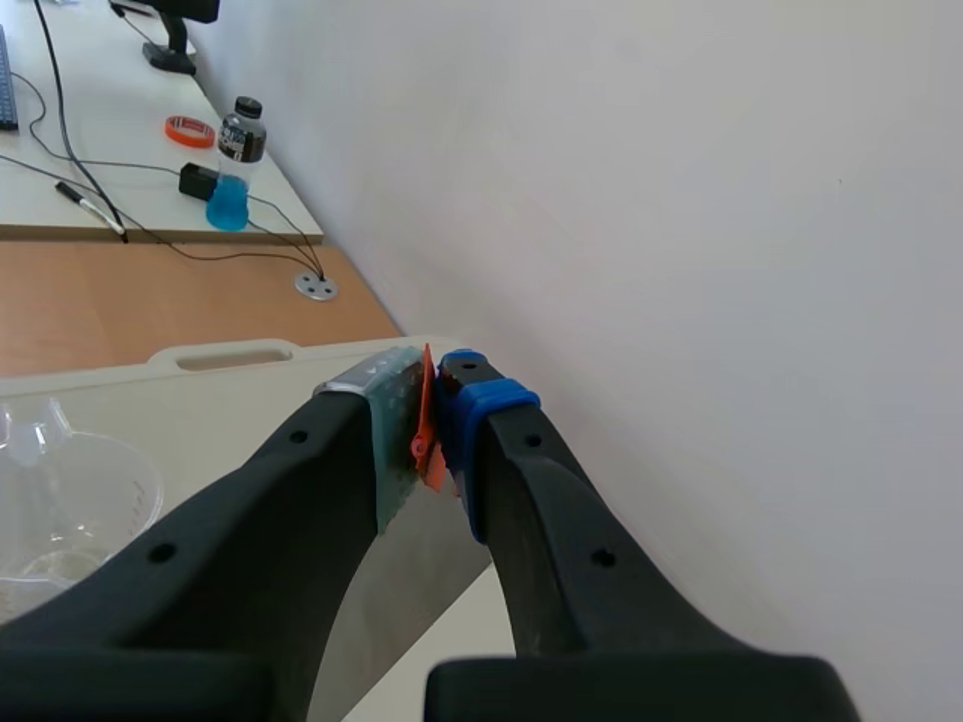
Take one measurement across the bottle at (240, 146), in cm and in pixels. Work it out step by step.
True span ≈ 22.3 cm
Edges: (227, 228), (248, 98)
Span in pixels = √((248 - 227)² + (228 - 98)²) = 132 px
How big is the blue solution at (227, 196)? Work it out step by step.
True span ≈ 9.3 cm
Edges: (227, 175), (227, 230)
Span in pixels = 230 - 175 = 55 px
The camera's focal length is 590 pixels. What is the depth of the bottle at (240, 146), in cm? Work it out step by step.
Depth = focal length × true span / span in pixels = 590 × 22.3 / 132 = 99.7 cm
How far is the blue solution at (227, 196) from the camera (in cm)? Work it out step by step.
Depth = focal length × true span / span in pixels = 590 × 9.3 / 55 = 99.8 cm
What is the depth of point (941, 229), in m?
0.48
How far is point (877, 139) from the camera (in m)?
0.50
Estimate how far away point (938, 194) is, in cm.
47.6
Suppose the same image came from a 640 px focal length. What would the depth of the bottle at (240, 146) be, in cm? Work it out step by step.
Depth = focal length × true span / span in pixels = 640 × 22.3 / 132 = 108.1 cm
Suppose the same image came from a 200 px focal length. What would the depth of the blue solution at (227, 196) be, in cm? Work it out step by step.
Depth = focal length × true span / span in pixels = 200 × 9.3 / 55 = 33.8 cm
